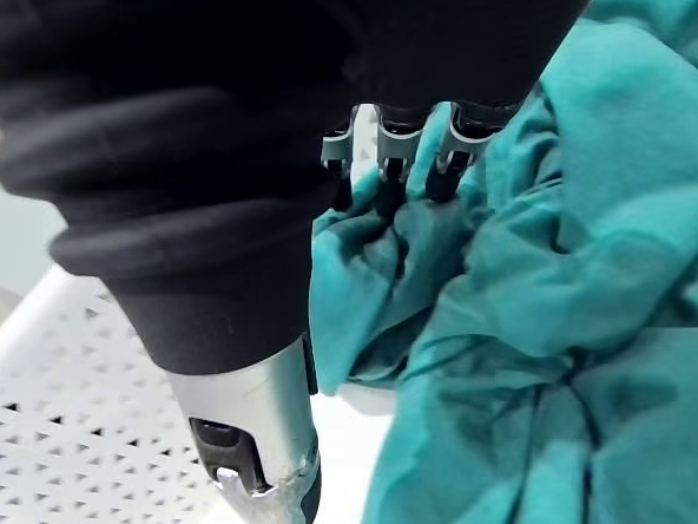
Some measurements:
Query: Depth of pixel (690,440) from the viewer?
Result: 4.0 inches or so.
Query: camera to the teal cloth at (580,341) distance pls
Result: Roughly 4.8 inches from the viewpoint.
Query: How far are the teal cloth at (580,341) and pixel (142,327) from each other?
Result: It comes to 5.2 inches.
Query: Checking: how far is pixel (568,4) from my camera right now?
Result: Roughly 2.6 inches.
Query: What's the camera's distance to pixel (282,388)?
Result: About 2.7 inches.
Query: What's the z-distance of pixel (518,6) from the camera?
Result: It's about 2.5 inches away.
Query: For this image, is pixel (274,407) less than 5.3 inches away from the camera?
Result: yes
